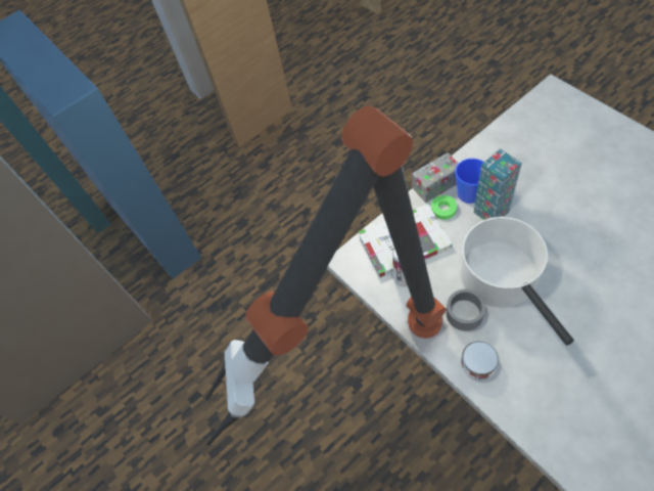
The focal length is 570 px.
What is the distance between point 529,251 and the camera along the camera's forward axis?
4.840ft

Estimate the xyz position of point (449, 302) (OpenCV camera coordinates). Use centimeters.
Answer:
(30.1, 14.0, 140.8)

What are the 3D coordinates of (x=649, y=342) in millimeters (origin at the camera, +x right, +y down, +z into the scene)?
(759, 227, 1346)

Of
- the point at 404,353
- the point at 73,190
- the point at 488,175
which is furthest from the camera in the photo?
the point at 73,190

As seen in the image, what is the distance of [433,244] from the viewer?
1.525 metres

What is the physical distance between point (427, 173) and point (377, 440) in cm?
106.2

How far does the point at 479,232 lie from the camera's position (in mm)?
1475

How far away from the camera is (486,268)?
149.2 centimetres

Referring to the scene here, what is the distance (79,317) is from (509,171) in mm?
1637

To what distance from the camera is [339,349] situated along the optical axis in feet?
7.588

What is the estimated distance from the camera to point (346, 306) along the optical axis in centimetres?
240.8

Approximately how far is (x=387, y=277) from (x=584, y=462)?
24.34 inches

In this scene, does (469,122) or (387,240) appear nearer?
(387,240)

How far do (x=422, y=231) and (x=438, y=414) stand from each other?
900mm

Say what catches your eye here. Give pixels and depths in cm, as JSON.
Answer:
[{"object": "box", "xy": [497, 185], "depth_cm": 141.7}, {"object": "pot", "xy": [507, 265], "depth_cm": 149.0}]

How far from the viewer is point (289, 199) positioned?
2734 mm

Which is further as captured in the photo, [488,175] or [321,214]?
[488,175]

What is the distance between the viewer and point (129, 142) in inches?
76.74
